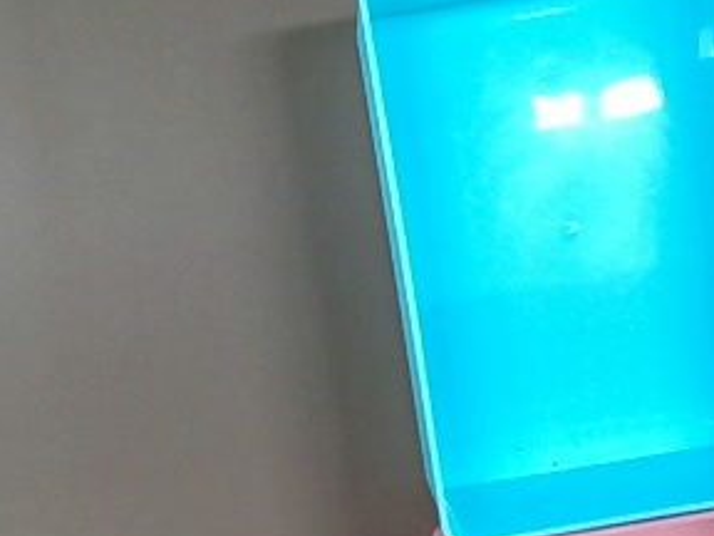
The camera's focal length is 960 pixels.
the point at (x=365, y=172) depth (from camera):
61.6 centimetres
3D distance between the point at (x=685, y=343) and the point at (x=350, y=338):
21.2 centimetres
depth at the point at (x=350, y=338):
61.1 centimetres
